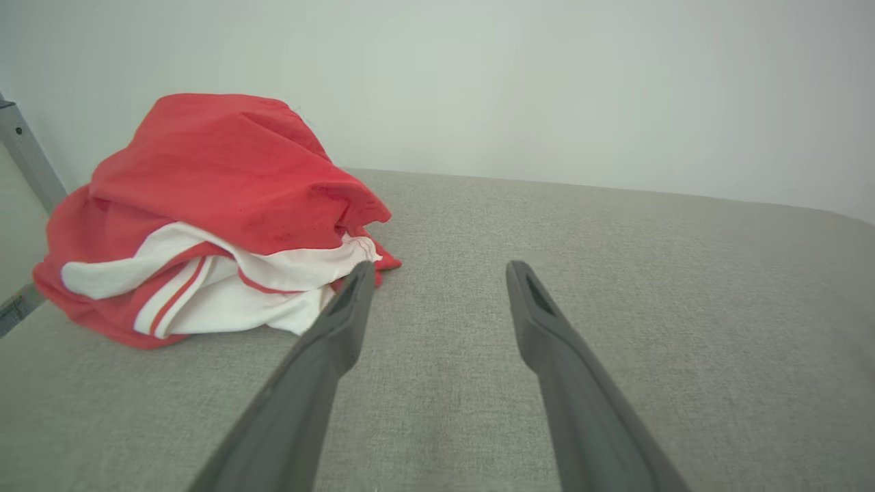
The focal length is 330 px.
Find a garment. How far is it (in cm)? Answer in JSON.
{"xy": [208, 234], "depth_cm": 17.9}
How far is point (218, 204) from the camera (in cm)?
18.7
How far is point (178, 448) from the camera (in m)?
0.159
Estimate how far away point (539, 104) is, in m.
0.555
